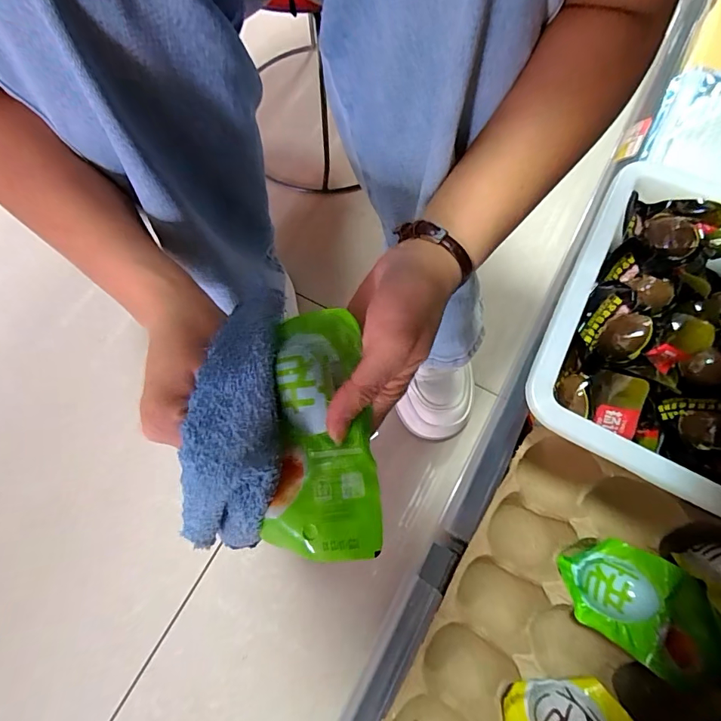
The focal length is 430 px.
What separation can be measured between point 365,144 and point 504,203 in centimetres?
13.5

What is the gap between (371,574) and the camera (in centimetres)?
53.0

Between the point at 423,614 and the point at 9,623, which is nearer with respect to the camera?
the point at 423,614

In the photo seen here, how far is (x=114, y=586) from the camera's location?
1.805 feet

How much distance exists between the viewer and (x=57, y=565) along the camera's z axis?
560 millimetres

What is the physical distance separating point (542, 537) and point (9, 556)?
64.1 cm

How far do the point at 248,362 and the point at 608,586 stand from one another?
323 mm

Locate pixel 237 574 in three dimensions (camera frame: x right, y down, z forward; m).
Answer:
(-0.150, 0.261, 0.530)

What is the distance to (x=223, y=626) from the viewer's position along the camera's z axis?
0.516 m

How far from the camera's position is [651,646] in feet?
1.033

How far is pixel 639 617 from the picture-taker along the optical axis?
32.5 cm

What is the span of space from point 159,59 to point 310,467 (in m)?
0.240

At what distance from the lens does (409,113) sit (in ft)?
0.968

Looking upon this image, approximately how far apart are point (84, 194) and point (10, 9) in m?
0.099

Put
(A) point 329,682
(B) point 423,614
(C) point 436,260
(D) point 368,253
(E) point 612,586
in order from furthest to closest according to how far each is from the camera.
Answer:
1. (D) point 368,253
2. (A) point 329,682
3. (B) point 423,614
4. (E) point 612,586
5. (C) point 436,260

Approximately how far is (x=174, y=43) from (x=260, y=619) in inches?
21.96

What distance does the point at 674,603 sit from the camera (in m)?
0.324

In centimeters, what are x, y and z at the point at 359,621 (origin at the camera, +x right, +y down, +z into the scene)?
(-0.1, 30.8, 51.3)

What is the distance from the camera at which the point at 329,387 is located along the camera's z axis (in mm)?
241

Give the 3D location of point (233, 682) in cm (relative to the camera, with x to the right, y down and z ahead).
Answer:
(-14.5, 36.6, 49.6)

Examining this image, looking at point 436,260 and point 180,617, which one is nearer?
point 436,260

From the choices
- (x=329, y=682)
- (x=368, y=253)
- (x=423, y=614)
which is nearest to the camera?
(x=423, y=614)

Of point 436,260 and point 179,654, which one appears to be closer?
point 436,260
